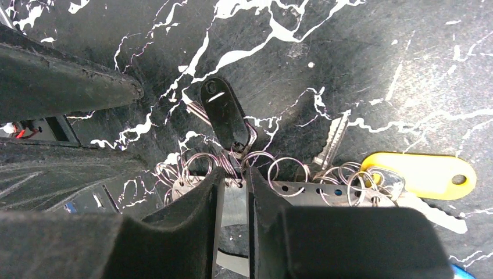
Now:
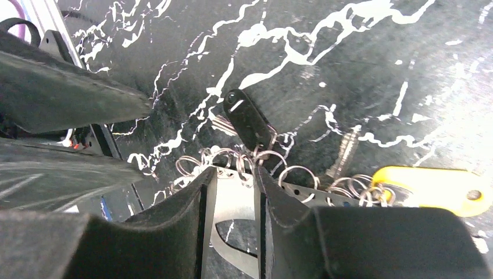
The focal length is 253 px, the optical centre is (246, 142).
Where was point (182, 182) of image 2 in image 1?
[155, 170]
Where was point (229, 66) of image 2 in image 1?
[204, 41]
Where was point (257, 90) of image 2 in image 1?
[238, 70]
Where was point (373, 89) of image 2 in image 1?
[366, 71]
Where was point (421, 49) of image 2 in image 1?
[419, 28]
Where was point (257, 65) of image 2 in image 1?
[237, 41]
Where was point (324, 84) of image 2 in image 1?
[313, 64]
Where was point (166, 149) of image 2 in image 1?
[134, 134]
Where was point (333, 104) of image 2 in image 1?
[323, 87]
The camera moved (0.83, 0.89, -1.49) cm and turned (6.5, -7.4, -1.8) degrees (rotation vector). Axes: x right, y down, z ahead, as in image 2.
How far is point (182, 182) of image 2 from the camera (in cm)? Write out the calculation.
Match in image 1: (155, 170)
Lens distortion: small
Corrected for the turn = (155, 170) rotated by (-6.5, 7.4, 1.8) degrees = (188, 196)
Disparity in y = 196 - 182 = 14 px
Pixels from centre = 196 - 142 = 54 px
Depth = (focal length * move down - pixels from centre * move ahead) / disparity = (253 * 0.89 - 54 * (-1.49)) / 14 = (225.17 - (-80.46)) / 14 = 305.63 / 14 = 21.8 cm
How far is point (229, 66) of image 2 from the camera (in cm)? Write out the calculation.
Match in image 1: (204, 41)
Lens distortion: small
Corrected for the turn = (204, 41) rotated by (-6.5, 7.4, 1.8) degrees = (241, 73)
Disparity in x = 241 - 229 = 12 px
Pixels from centre = 241 - 246 = -5 px
Depth = (focal length * move right - pixels from centre * move ahead) / disparity = (253 * 0.83 - (-5) * (-1.49)) / 12 = (209.99 - 7.45) / 12 = 202.54 / 12 = 16.9 cm
